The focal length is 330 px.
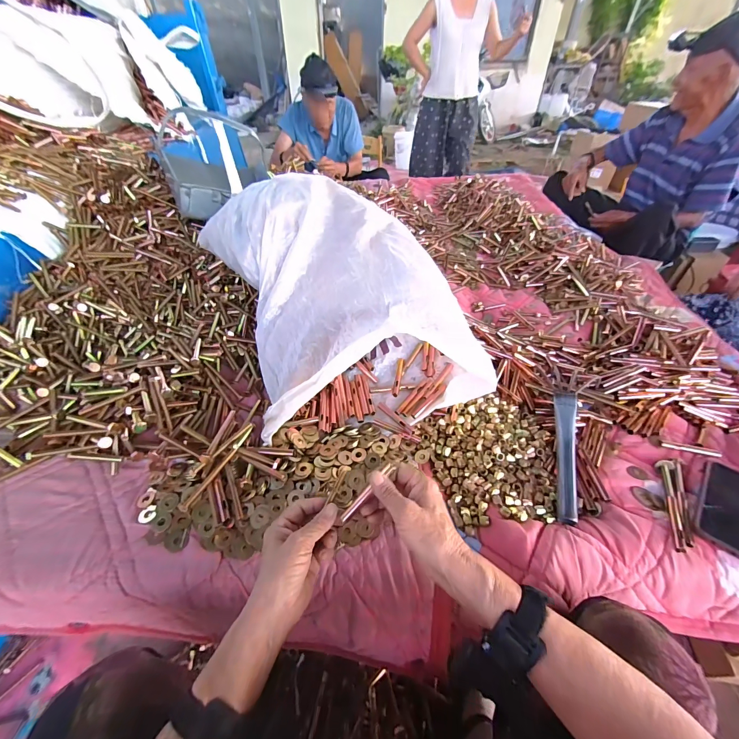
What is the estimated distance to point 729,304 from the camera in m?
0.915

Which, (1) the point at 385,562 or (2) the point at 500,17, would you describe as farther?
(2) the point at 500,17

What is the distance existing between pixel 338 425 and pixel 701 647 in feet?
2.645

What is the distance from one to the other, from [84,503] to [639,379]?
0.918 m

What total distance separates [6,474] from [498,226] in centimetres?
134.1

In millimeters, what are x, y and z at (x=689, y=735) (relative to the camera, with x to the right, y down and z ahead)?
(220, 252, 224)

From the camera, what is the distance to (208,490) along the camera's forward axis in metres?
0.461

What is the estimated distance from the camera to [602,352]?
0.687 m

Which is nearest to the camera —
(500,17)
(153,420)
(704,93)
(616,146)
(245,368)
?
(153,420)

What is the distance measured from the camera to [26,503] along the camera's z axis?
0.448m

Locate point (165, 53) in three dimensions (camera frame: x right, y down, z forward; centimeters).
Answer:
(-80.1, -124.1, 128.1)

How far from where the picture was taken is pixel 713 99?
1.091 metres

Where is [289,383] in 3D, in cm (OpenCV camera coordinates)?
(-13.2, 2.4, 54.3)

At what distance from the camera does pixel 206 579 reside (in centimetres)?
39.8

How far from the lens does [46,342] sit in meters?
0.681

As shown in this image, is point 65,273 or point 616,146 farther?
point 616,146

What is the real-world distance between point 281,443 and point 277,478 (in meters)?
0.064

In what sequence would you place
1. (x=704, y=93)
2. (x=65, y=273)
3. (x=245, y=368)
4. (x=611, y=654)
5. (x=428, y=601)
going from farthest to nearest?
(x=704, y=93)
(x=65, y=273)
(x=245, y=368)
(x=428, y=601)
(x=611, y=654)

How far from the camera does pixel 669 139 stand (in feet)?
4.068

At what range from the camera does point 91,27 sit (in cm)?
105.4

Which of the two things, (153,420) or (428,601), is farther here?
(153,420)

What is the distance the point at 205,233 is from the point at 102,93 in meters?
0.771

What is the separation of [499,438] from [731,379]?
1.661 feet
